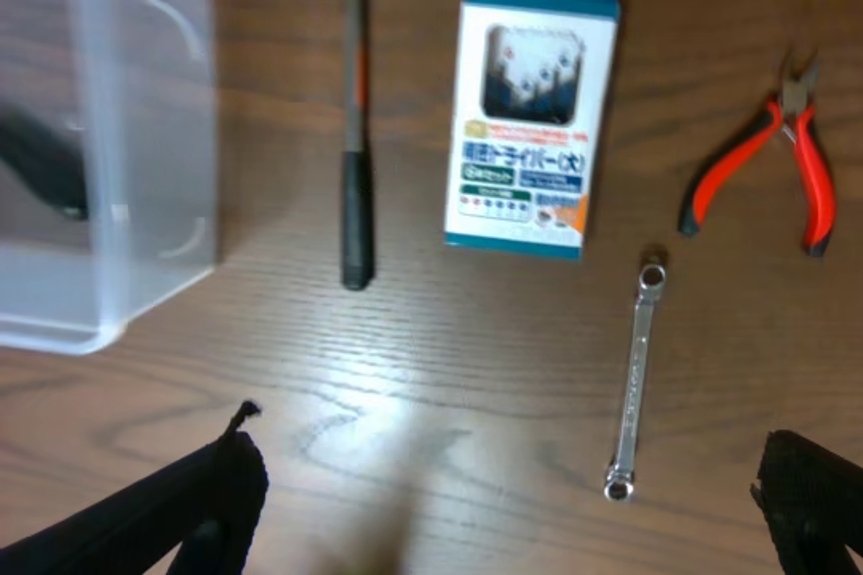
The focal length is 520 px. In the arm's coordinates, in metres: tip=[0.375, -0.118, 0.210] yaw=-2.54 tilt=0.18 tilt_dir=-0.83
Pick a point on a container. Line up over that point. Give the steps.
Container: pixel (107, 85)
Where the gripper would land: (517, 252)
Error right in the image ~ -0.161 m
Error up in the image ~ 0.083 m
Image right, in the arm's axes = (cos(yaw), sin(yaw)) = (cos(-2.54), sin(-2.54)) = (-0.824, -0.566)
Image up, in the arm's axes = (-sin(yaw), cos(yaw)) = (0.566, -0.824)
Move = error right * image right + error up * image up = -0.161 * (-0.824, -0.566) + 0.083 * (0.566, -0.824) = (0.180, 0.023) m
Goal = tip + move = (0.375, -0.118) + (0.180, 0.023) = (0.555, -0.095) m
Distance to move = sqrt(0.180**2 + 0.023**2) = 0.181 m
Lined up before the move (within 0.02 m)? 0.181 >= 0.02, so no
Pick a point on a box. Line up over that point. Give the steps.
Box: pixel (534, 42)
Where the gripper would land: (517, 252)
Error right in the image ~ 0.007 m
Error up in the image ~ 0.112 m
Image right, in the arm's axes = (cos(yaw), sin(yaw)) = (cos(-2.54), sin(-2.54)) = (-0.824, -0.566)
Image up, in the arm's axes = (-sin(yaw), cos(yaw)) = (0.566, -0.824)
Move = error right * image right + error up * image up = 0.007 * (-0.824, -0.566) + 0.112 * (0.566, -0.824) = (0.058, -0.096) m
Goal = tip + move = (0.375, -0.118) + (0.058, -0.096) = (0.433, -0.214) m
Distance to move = sqrt(0.058**2 + (-0.096)**2) = 0.112 m
Lined up before the move (within 0.02 m)? 0.112 >= 0.02, so no
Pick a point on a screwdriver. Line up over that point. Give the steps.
Screwdriver: pixel (357, 181)
Where the gripper would land: (517, 252)
Error right in the image ~ -0.091 m
Error up in the image ~ 0.042 m
Image right, in the arm's axes = (cos(yaw), sin(yaw)) = (cos(-2.54), sin(-2.54)) = (-0.824, -0.566)
Image up, in the arm's axes = (-sin(yaw), cos(yaw)) = (0.566, -0.824)
Move = error right * image right + error up * image up = -0.091 * (-0.824, -0.566) + 0.042 * (0.566, -0.824) = (0.099, 0.017) m
Goal = tip + move = (0.375, -0.118) + (0.099, 0.017) = (0.474, -0.101) m
Distance to move = sqrt(0.099**2 + 0.017**2) = 0.100 m
Lined up before the move (within 0.02 m)? 0.100 >= 0.02, so no
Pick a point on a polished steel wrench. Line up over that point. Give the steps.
Polished steel wrench: pixel (619, 479)
Where the gripper would land: (517, 252)
Error right in the image ~ 0.068 m
Error up in the image ~ -0.150 m
Image right, in the arm's axes = (cos(yaw), sin(yaw)) = (cos(-2.54), sin(-2.54)) = (-0.824, -0.566)
Image up, in the arm's axes = (-sin(yaw), cos(yaw)) = (0.566, -0.824)
Move = error right * image right + error up * image up = 0.068 * (-0.824, -0.566) + (-0.150) * (0.566, -0.824) = (-0.141, 0.085) m
Goal = tip + move = (0.375, -0.118) + (-0.141, 0.085) = (0.234, -0.033) m
Distance to move = sqrt((-0.141)**2 + 0.085**2) = 0.165 m
Lined up before the move (within 0.02 m)? 0.165 >= 0.02, so no
